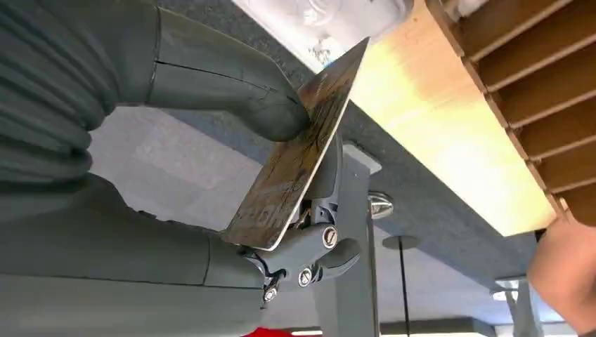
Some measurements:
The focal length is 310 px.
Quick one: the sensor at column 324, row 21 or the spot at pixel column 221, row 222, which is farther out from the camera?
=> The spot at pixel column 221, row 222
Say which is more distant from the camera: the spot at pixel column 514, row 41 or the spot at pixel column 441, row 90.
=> The spot at pixel column 441, row 90
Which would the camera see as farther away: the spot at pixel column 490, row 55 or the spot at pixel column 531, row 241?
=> The spot at pixel column 531, row 241
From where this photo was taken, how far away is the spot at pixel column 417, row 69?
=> 27.0cm
